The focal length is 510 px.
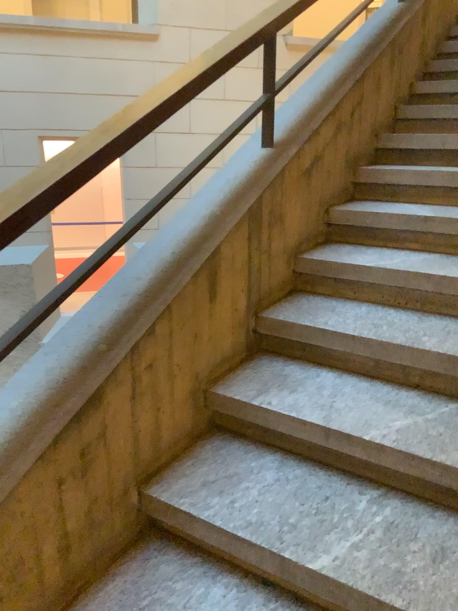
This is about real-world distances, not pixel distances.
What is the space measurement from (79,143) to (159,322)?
49 cm

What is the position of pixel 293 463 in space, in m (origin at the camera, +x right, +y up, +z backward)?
(0.19, -0.47, -1.46)

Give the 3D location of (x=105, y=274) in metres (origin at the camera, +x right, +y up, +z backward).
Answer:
(-0.34, 0.07, -1.38)

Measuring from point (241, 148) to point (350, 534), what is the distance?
1.39 meters

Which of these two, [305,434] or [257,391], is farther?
[257,391]

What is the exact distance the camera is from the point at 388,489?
4.42 ft

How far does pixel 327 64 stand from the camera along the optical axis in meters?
2.42

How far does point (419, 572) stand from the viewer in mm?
1091

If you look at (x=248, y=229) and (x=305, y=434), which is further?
(x=248, y=229)

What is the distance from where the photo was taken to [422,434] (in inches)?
52.2

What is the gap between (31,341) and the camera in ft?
3.87

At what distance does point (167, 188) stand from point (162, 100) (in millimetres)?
253

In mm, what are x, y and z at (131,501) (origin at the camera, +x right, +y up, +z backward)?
(-258, -540, -1348)

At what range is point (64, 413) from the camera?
1.12 m

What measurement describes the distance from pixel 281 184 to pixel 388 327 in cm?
63

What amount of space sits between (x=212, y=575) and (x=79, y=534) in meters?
0.35

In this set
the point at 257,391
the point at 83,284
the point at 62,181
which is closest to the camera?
the point at 62,181

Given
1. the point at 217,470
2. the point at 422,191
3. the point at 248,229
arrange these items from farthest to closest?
the point at 422,191 > the point at 248,229 > the point at 217,470

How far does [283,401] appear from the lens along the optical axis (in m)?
1.50

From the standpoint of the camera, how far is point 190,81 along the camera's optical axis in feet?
4.72

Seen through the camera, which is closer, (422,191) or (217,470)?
(217,470)

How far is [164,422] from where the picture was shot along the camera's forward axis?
1435 mm

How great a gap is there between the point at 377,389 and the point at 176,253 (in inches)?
29.6
